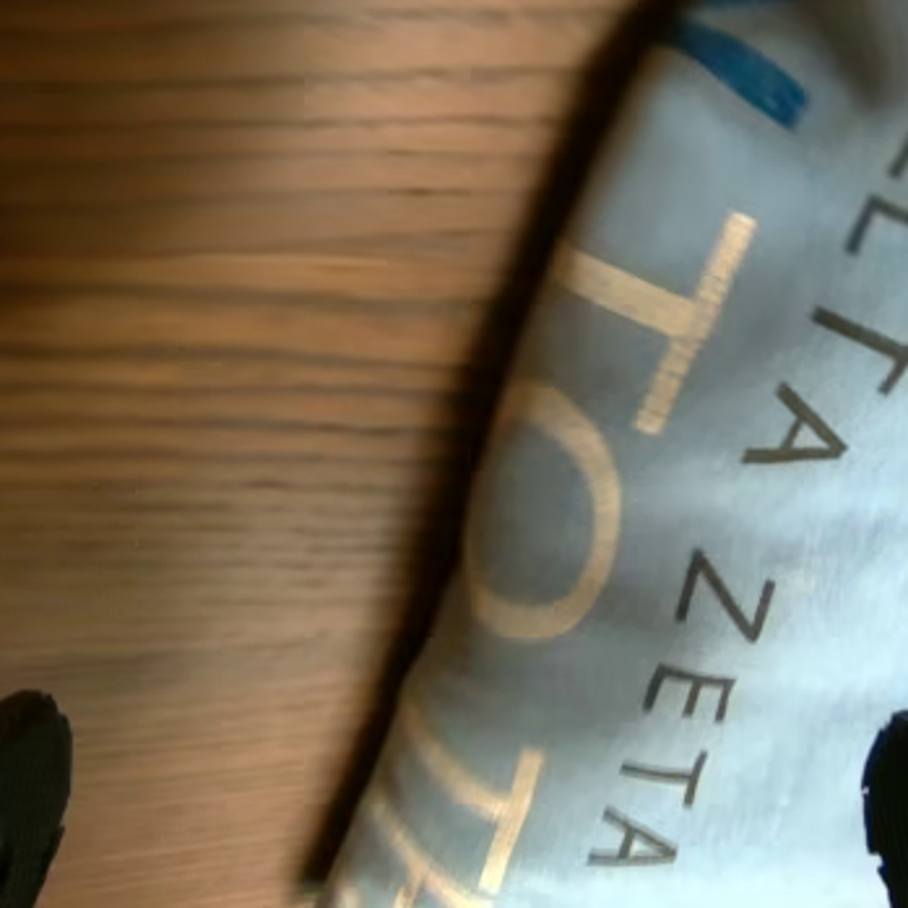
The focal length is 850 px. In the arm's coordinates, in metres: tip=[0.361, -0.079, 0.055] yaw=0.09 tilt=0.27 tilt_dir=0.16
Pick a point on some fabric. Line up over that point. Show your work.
Fabric: at (896, 461)
Going straight down, the gripper lands at: (373, 481)
Error right in the image ≈ 0.067 m
Error up in the image ≈ 0.019 m
Image right, in the arm's axes = (cos(yaw), sin(yaw)) = (cos(0.09), sin(0.09)) = (0.996, 0.090)
Image up, in the arm's axes = (-sin(yaw), cos(yaw)) = (-0.090, 0.996)
Move = error right × image right + error up × image up = 0.067 × (0.996, 0.090) + 0.019 × (-0.090, 0.996) = (0.065, 0.025) m
New position = tip + move = (0.361, -0.079) + (0.065, 0.025) = (0.426, -0.054) m
Distance to move = √(0.065² + 0.025²) = 0.070 m
Lined up already (within 0.02 m)? 0.070 ≥ 0.02, so no
